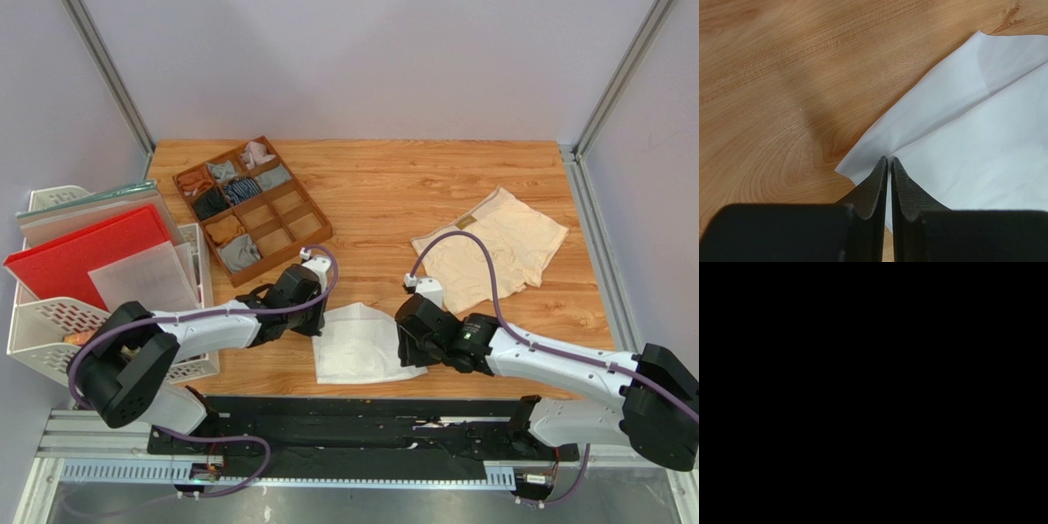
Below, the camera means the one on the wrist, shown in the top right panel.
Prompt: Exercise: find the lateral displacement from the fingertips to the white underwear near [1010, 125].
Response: Right by 85 millimetres.

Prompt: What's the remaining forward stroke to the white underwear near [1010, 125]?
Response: About 31 millimetres.

